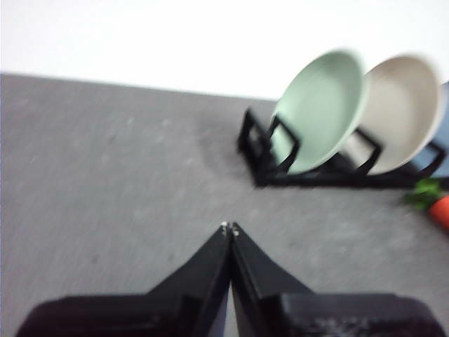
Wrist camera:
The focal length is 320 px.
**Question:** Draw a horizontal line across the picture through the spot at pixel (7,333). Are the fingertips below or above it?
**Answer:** above

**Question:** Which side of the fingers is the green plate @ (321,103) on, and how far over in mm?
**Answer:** 151 to the right

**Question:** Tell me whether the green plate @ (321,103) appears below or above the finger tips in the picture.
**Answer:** above

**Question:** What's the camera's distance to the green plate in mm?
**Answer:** 526

